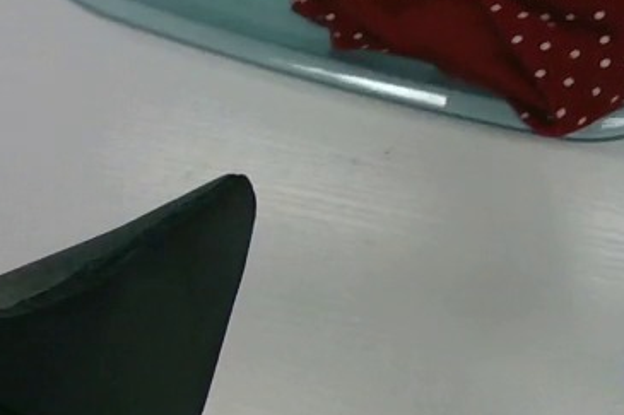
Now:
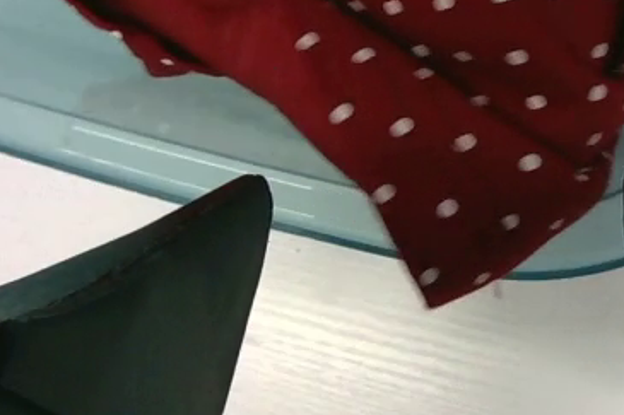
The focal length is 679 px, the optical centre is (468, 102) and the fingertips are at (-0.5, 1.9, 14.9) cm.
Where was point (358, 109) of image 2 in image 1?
[524, 37]
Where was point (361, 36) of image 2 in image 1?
[520, 6]
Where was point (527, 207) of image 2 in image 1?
[603, 85]
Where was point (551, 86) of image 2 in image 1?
[612, 31]
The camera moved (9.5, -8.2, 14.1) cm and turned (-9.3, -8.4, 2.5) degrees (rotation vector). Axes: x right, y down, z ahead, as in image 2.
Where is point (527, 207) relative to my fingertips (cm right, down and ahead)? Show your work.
In image 1: (603, 85)
Lens distortion: small
Without the rotation = (603, 85) rotated by (9.3, 8.4, -2.5) degrees = (711, -39)
Shift in y = -39 - 207 = -246 px
Pixels from centre = -39 - 102 = -141 px
Depth = (focal length * move down - pixels from centre * move ahead) / shift = (679 * (-8.2) - (-141) * 14.1) / (-246) = (-5567.8 - (-1988.1)) / (-246) = -3579.7 / (-246) = 14.6 cm
Right of the camera = (x - centre x) * depth / focal length = (527 - 468) * 14.6 / 679 = 1.3 cm
Down from the camera = (y - centre y) * depth / focal length = (207 - 102) * 14.6 / 679 = 2.3 cm
Offset = (right, down, depth) - fingertips = (1.3, 2.3, 14.6) - (-0.5, 1.9, 14.9) = (1.8, 0.4, -0.3) cm
Between the fingers? yes
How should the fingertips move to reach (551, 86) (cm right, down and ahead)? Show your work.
In image 1: (612, 31)
Lens distortion: small
Without the rotation = (612, 31) rotated by (9.3, 8.4, -2.5) degrees = (721, -98)
Shift in y = -98 - 86 = -184 px
Pixels from centre = -98 - 102 = -200 px
Depth = (focal length * move down - pixels from centre * move ahead) / shift = (679 * (-8.2) - (-200) * 14.1) / (-184) = (-5567.8 - (-2820)) / (-184) = -2747.8 / (-184) = 14.9 cm
Right of the camera = (x - centre x) * depth / focal length = (551 - 468) * 14.9 / 679 = 1.8 cm
Down from the camera = (y - centre y) * depth / focal length = (86 - 102) * 14.9 / 679 = -0.4 cm
Offset = (right, down, depth) - fingertips = (1.8, -0.4, 14.9) - (-0.5, 1.9, 14.9) = (2.3, -2.3, 0.0) cm
Between the fingers? no
